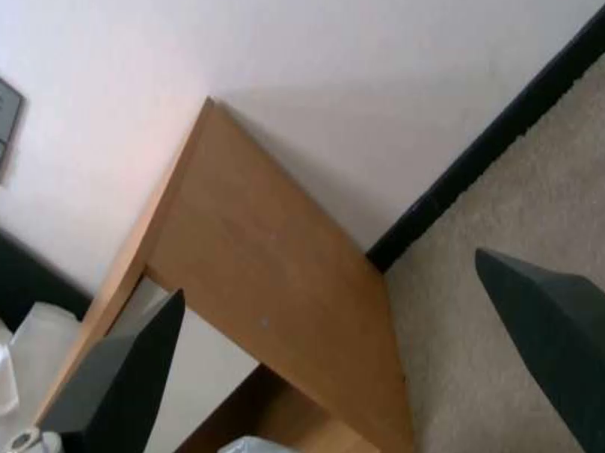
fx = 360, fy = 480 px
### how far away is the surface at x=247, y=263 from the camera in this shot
45.8 centimeters

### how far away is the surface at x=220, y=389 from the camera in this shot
43.3 centimeters

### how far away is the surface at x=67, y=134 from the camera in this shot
64.1 centimeters

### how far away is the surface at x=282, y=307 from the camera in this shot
46.7 centimeters

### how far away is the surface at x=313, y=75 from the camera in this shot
58.3 centimeters

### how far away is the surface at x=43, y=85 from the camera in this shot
60.3 centimeters

